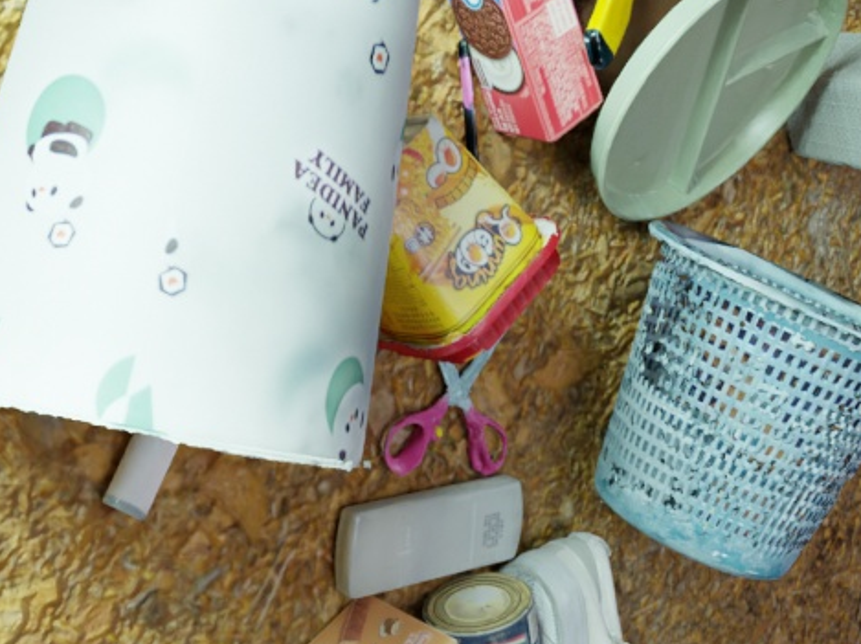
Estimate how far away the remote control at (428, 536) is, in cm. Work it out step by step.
Opposite edges: (333, 556), (523, 516)
Actual size parallel to the image plane ≈ 12.7 cm
Size in the image = √((523 - 333)² + (556 - 516)²) = 194 px
Focal length ≈ 1680 px
Distance = focal length · actual size / size in the image = 1680 · 12.7 / 194 = 110.0 cm
